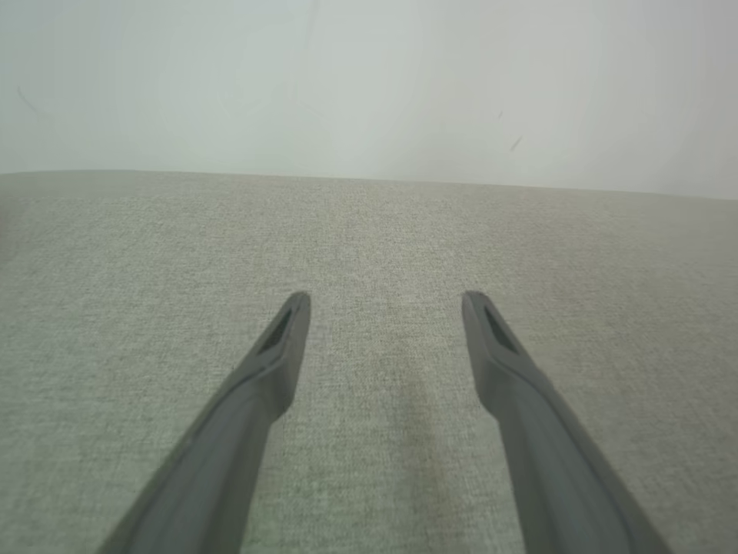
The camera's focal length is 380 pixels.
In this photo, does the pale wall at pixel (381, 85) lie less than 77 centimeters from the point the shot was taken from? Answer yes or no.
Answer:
Yes
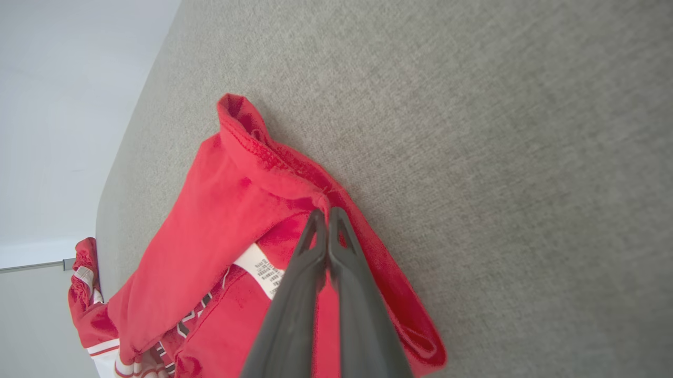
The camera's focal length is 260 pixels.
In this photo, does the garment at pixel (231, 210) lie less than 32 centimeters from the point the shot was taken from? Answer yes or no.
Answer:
Yes
